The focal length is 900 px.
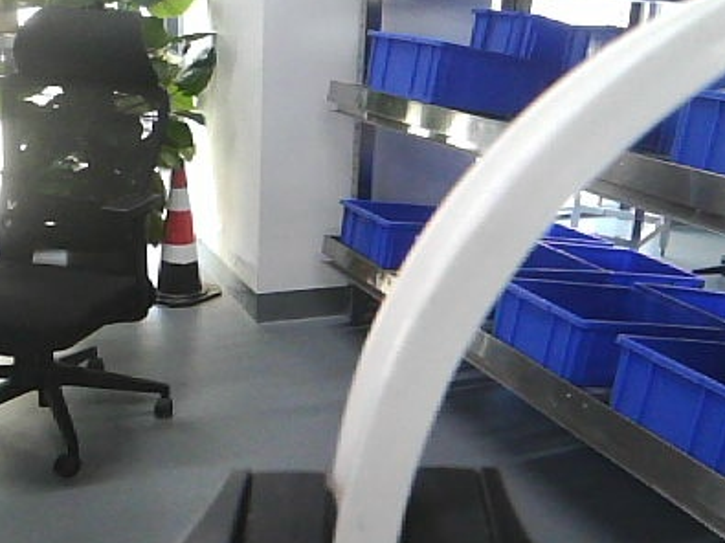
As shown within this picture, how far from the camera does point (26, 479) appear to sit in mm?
2161

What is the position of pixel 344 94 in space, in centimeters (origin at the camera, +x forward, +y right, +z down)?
(285.4, -5.8, -55.9)

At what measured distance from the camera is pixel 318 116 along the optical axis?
9.809 feet

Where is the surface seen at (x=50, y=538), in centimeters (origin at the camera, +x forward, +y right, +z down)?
(194.3, -67.0, 57.5)

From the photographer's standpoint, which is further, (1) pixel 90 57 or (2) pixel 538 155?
(1) pixel 90 57

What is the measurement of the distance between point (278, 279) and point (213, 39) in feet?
3.093

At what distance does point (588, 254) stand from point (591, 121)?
282.2 cm

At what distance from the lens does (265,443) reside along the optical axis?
2384 mm

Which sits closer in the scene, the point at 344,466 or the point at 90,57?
the point at 344,466

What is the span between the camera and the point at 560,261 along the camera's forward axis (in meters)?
2.671

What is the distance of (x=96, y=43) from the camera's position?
240.1cm

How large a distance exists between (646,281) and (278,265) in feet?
4.022

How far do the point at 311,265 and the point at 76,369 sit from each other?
0.978 m

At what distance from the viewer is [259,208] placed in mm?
3023

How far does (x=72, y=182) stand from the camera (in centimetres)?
274.1

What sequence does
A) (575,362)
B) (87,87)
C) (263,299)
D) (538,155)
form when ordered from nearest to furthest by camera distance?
1. (538,155)
2. (575,362)
3. (87,87)
4. (263,299)

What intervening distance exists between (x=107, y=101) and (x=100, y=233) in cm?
47.4

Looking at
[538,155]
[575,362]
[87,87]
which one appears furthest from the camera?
[87,87]

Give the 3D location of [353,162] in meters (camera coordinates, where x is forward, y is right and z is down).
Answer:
(3.059, -0.031, -0.369)

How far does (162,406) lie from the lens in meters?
2.485

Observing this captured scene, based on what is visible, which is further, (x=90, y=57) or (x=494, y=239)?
(x=90, y=57)

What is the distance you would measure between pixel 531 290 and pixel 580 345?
31.2 centimetres

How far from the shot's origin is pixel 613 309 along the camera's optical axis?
239.0cm
